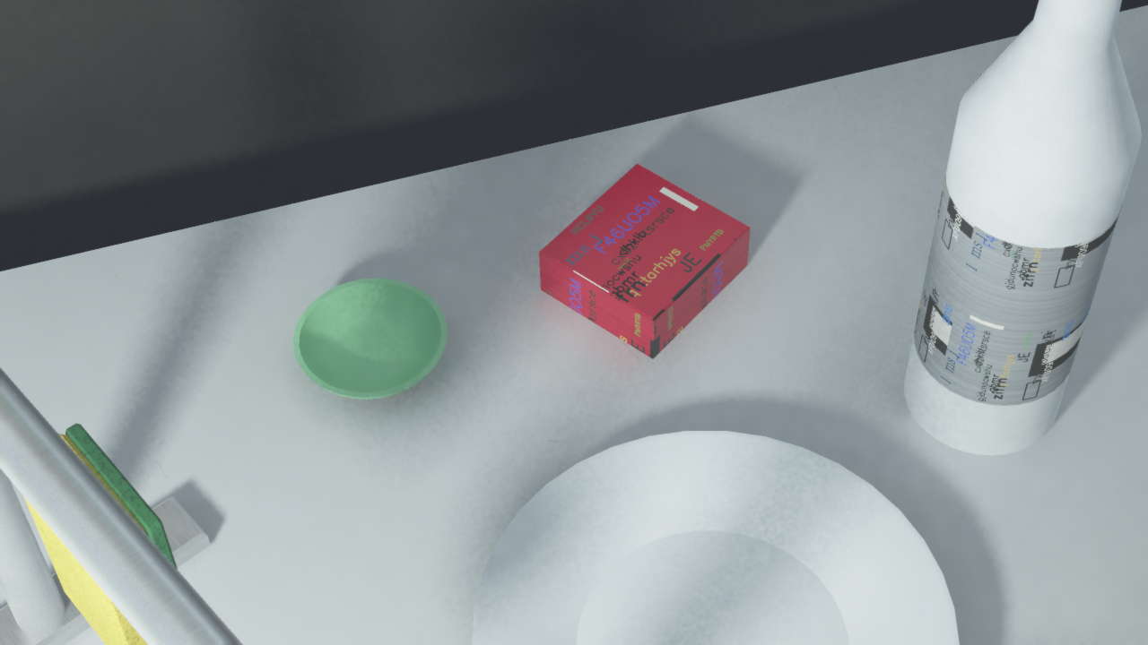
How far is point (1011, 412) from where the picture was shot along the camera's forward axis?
34.23 inches

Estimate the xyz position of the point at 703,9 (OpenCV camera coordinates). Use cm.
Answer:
(8.0, -19.4, 114.2)

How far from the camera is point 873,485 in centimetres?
88.5

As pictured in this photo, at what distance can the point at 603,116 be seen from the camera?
1185 millimetres

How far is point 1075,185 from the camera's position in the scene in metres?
0.752

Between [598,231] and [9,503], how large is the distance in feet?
1.094

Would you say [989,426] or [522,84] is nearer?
[989,426]

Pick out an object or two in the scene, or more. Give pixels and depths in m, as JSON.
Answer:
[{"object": "box", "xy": [644, 260], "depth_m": 0.938}]

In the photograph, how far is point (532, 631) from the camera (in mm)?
824

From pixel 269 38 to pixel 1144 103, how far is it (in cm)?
49.9

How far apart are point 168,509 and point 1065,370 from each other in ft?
1.397

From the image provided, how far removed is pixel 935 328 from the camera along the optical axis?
0.855m

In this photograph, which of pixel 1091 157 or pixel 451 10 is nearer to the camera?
pixel 1091 157

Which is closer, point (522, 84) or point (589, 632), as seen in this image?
point (589, 632)

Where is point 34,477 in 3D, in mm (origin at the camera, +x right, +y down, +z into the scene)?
(-175, 50, 599)

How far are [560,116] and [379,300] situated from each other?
26.8cm

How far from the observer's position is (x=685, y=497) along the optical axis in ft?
2.857

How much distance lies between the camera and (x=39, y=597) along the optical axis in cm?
80.8
